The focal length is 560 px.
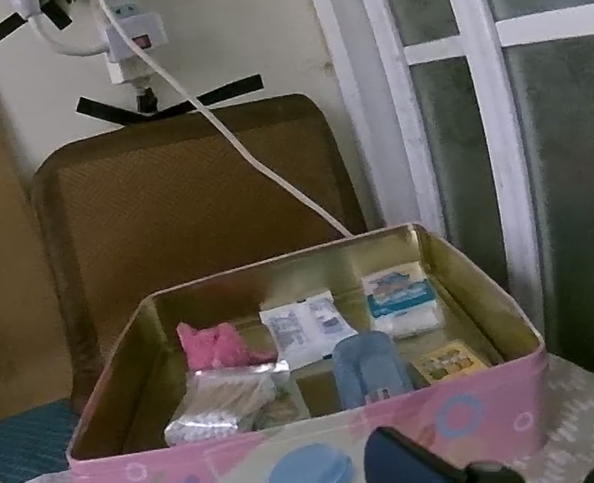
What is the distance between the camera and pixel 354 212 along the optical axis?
695 mm

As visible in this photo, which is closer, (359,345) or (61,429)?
(359,345)

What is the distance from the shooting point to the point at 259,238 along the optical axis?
2.112 ft

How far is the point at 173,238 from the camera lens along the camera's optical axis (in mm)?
616

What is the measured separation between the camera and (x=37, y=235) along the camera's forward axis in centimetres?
58.0

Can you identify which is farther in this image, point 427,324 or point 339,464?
point 427,324

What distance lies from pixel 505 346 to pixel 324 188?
0.33m

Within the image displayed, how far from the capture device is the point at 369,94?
2.254 feet

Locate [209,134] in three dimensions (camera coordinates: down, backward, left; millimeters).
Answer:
(-120, -619, 94)

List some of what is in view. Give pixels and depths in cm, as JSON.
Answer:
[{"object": "open pink rectangular tin box", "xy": [313, 470], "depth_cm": 29.7}, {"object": "cotton-swab packet", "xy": [222, 408], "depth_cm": 36.4}]

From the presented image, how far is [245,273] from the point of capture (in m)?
0.58

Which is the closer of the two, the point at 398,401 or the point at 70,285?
the point at 398,401

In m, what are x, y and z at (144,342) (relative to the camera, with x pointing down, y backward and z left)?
(0.098, -0.531, 0.147)

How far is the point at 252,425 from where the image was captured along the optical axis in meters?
0.36

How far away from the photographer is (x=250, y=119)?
2.096 feet

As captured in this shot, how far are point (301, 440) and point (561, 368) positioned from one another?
0.719 ft

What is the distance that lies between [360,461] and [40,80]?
0.51m

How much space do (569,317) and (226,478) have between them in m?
0.36
